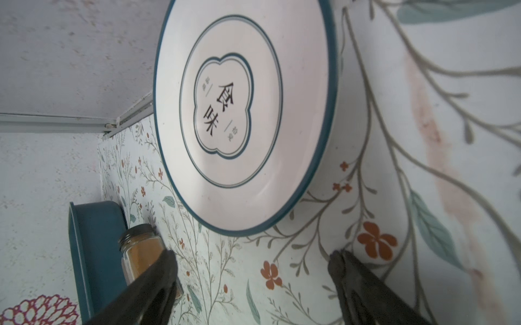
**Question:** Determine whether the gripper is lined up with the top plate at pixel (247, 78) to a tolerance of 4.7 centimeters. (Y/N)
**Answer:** N

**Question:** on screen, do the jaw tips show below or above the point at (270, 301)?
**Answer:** above

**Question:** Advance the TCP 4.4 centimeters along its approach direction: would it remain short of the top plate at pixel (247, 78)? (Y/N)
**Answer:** Y

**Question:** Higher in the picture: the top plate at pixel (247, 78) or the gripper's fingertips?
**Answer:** the top plate at pixel (247, 78)

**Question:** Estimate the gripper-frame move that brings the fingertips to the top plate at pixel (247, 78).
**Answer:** 0.6 centimeters left, 7.8 centimeters up, 6.7 centimeters forward

